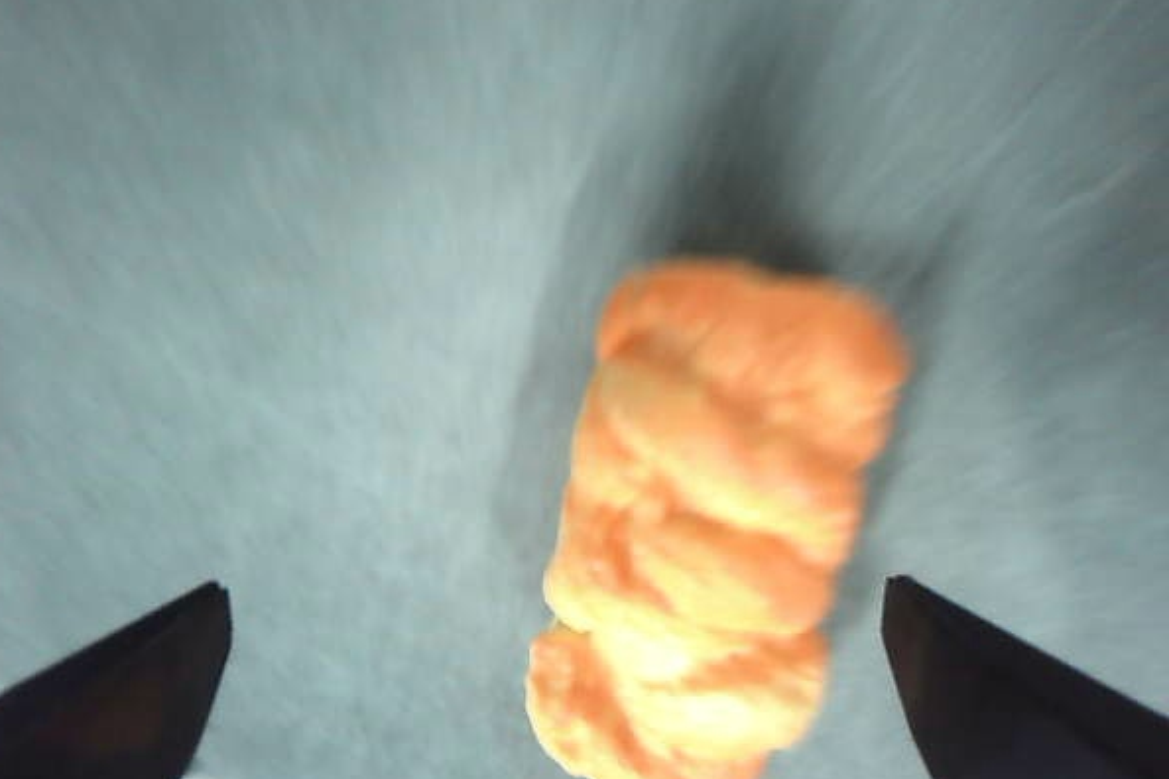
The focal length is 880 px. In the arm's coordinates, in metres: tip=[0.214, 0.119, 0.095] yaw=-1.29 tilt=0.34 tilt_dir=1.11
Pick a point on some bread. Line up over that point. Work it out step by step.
Bread: pixel (717, 526)
Going straight down, the gripper lands at: (615, 527)
Gap right in the image ≈ 0.018 m
Gap up in the image ≈ 0.002 m
Image right, in the arm's axes = (cos(yaw), sin(yaw)) = (cos(-1.29), sin(-1.29)) = (0.277, -0.961)
Image up, in the arm's axes = (-sin(yaw), cos(yaw)) = (0.961, 0.277)
Move = gap right * image right + gap up * image up = 0.018 * (0.277, -0.961) + 0.002 * (0.961, 0.277) = (0.007, -0.017) m
Target = tip + move = (0.214, 0.119) + (0.007, -0.017) = (0.221, 0.102) m
Length of the move = sqrt(0.007^2 + (-0.017)^2) = 0.018 m
Lined up before moving (within 0.02 m)? 0.018 < 0.02, so yes
